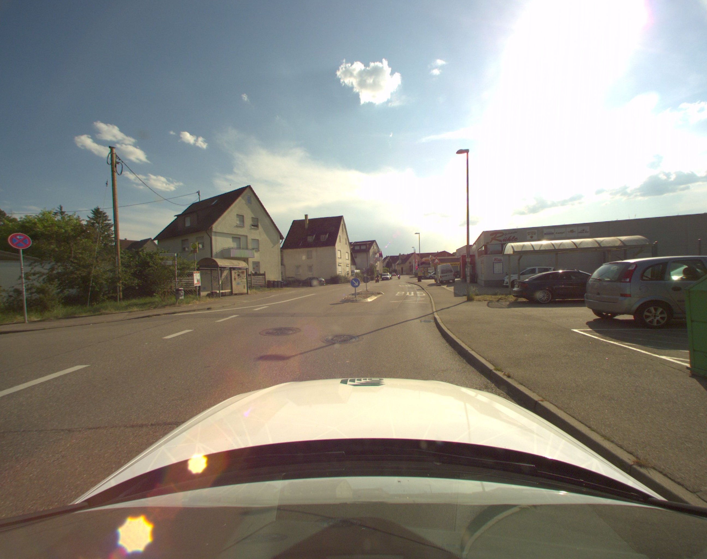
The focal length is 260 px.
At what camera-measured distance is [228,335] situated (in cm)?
740

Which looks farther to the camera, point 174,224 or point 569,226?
point 174,224

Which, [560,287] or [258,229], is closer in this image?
[560,287]

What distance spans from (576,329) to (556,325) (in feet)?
2.02

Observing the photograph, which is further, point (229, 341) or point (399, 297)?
point (399, 297)

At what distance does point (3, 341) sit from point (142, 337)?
175 inches

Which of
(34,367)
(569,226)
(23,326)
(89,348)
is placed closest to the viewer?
(34,367)

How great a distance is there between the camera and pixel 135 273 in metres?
17.0

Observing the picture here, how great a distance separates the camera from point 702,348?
3.35 metres

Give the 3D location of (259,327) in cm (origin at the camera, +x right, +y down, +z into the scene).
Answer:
(-317, 156, 851)

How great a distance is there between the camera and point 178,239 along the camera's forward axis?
30.8 meters

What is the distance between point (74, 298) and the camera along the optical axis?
15464mm

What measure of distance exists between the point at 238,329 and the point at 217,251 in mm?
23028

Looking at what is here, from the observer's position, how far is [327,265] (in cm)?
4700

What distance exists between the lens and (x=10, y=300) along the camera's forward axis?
14061 mm

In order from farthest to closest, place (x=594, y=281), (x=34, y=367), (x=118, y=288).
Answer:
(x=118, y=288)
(x=594, y=281)
(x=34, y=367)

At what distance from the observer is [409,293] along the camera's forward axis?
73.1 feet

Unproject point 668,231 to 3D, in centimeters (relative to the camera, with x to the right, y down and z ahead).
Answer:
(2178, -321, 1857)

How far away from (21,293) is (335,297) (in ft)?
51.4

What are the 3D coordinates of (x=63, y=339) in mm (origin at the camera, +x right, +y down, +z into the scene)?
(-8456, 1729, 7597)

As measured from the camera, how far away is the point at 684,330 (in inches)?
139

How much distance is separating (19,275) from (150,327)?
12.8 m

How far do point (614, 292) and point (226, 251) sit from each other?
98.1 feet
